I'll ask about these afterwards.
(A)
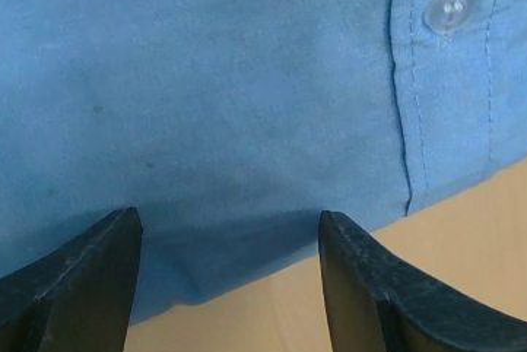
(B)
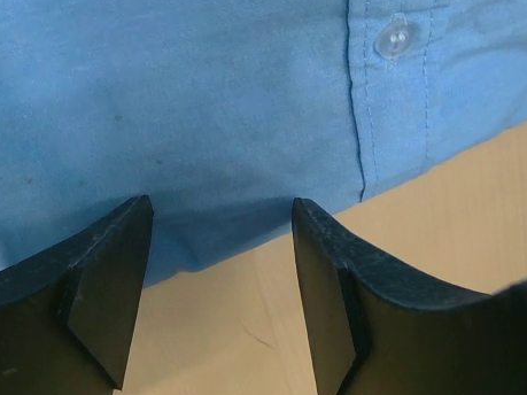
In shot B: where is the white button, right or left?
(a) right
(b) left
(a)
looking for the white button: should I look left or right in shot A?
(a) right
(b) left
(a)
